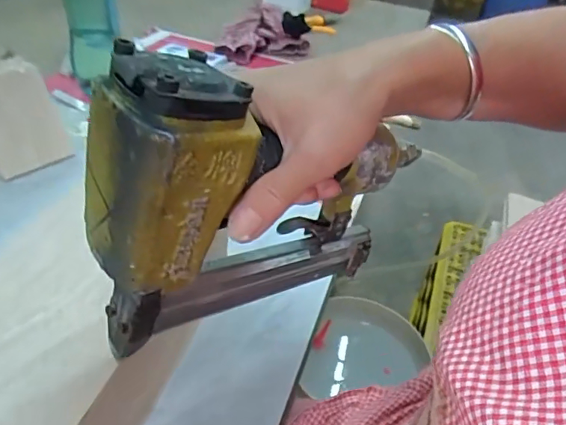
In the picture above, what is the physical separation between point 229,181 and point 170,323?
109mm

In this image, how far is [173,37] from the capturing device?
43.73 inches

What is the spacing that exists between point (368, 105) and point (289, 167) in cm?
5.6

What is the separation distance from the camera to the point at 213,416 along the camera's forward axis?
36.2cm

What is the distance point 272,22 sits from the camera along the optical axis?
115.3cm

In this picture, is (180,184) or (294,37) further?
(294,37)

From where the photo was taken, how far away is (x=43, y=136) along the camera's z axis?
60.0 cm

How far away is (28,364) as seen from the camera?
11.20 inches

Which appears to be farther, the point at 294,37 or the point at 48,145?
the point at 294,37

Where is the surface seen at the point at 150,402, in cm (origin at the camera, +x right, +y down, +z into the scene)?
(-9.5, 13.6, 36.0)

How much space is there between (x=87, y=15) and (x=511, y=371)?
2.615ft

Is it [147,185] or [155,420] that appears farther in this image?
[155,420]

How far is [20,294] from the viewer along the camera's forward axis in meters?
0.33

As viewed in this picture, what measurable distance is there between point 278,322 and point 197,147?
275 mm

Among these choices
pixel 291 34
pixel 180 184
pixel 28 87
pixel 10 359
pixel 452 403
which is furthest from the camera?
pixel 291 34

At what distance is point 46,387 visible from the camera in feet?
0.90

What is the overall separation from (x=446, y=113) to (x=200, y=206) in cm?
17.8

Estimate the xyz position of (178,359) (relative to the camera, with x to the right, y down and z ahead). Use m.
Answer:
(-0.083, 0.118, 0.400)

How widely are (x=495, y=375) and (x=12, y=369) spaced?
9.94 inches

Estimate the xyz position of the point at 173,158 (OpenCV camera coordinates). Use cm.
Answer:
(-4.3, -2.1, 19.5)

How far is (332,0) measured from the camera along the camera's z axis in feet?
4.71

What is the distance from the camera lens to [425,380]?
38.9 cm

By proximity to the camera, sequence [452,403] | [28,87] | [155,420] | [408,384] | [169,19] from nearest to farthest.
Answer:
[452,403]
[155,420]
[408,384]
[28,87]
[169,19]
